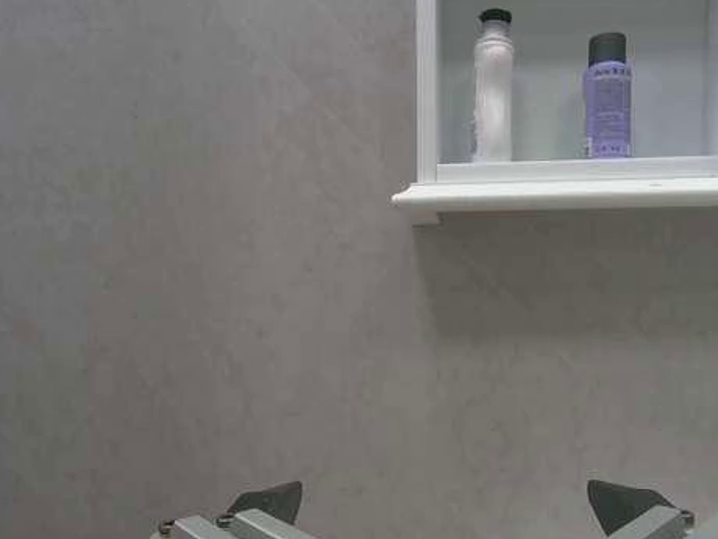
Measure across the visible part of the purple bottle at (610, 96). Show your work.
Physical size ≈ 4.0 cm
Edge pixels: (584, 96), (629, 96)
Size in the image = 629 − 584 = 45 px
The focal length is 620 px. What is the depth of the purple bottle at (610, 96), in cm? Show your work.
Depth = focal length × physical size / size in the image = 620 × 4.0 / 45 = 55.1 cm
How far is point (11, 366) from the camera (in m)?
0.732
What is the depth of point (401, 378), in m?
0.675
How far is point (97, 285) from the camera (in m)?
0.710
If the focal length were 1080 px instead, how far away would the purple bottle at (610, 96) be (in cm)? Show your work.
Depth = focal length × physical size / size in the image = 1080 × 4.0 / 45 = 96.0 cm
